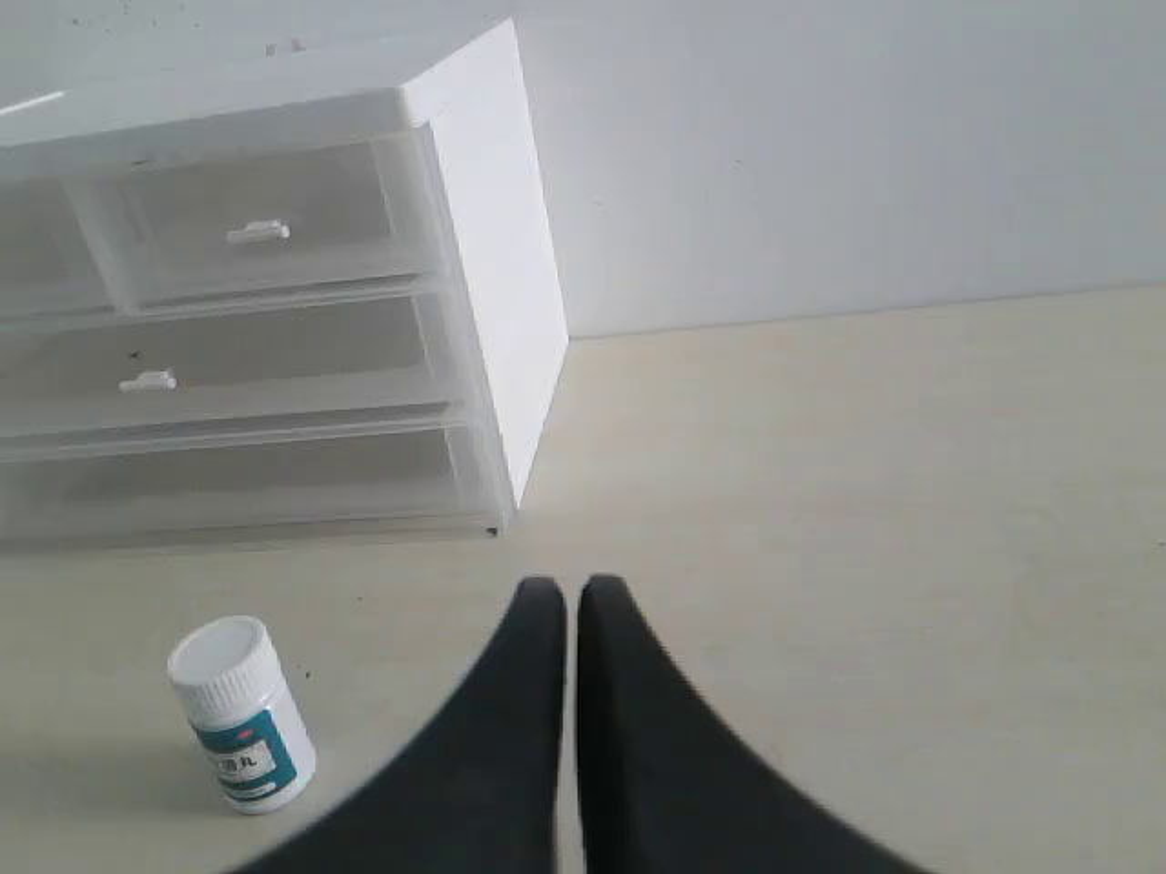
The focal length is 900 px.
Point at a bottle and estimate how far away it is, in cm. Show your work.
Position in the image: (243, 716)
Endpoints: (205, 625), (283, 804)
Apparent size = √((283 - 205)² + (804 - 625)²) = 195 px
Physical size ≈ 7.7 cm
Distance from the camera = focal length × physical size / apparent size = 900 × 7.7 / 195 = 35.5 cm
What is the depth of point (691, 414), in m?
0.580
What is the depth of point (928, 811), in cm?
30.8
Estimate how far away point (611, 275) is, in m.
0.678
